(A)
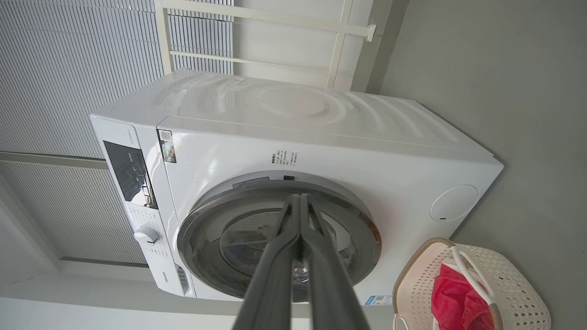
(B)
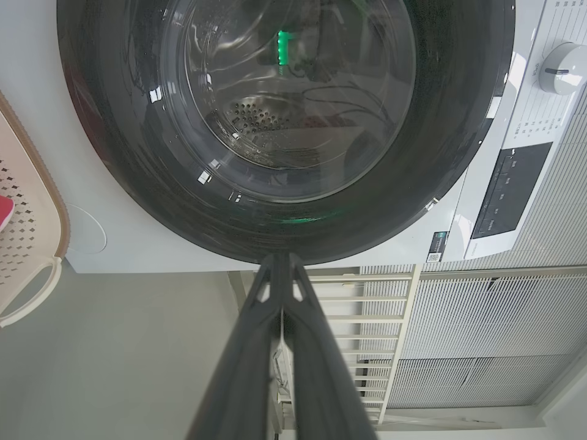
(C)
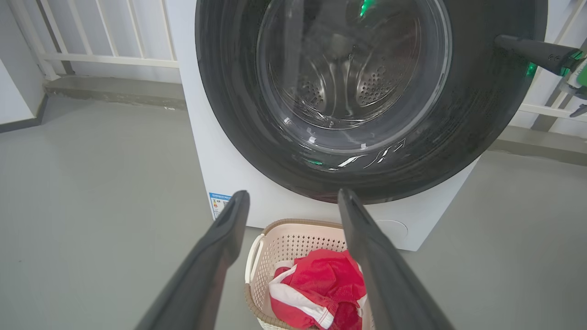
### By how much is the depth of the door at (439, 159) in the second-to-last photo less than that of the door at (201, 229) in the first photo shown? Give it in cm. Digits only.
10.8

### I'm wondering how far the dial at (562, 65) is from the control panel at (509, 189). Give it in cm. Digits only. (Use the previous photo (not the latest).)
17.4

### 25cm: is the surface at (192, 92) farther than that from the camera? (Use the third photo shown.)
Yep

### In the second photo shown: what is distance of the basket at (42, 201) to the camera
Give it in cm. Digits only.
38.9

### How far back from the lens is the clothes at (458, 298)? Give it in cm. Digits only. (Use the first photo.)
45.6

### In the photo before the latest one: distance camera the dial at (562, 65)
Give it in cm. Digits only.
35.6

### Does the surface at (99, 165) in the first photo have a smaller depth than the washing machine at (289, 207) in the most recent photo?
Nope

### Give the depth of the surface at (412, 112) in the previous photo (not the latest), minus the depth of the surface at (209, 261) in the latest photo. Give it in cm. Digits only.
30.3

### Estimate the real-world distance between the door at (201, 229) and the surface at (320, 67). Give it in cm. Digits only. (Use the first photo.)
110.6

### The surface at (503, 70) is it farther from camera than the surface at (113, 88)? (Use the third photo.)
Nope

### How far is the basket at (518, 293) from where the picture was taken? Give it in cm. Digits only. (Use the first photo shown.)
34.9

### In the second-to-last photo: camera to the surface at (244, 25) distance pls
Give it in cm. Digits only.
37.3

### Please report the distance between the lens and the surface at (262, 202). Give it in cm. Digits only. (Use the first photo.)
44.7

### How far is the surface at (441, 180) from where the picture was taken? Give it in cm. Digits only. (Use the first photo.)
46.2

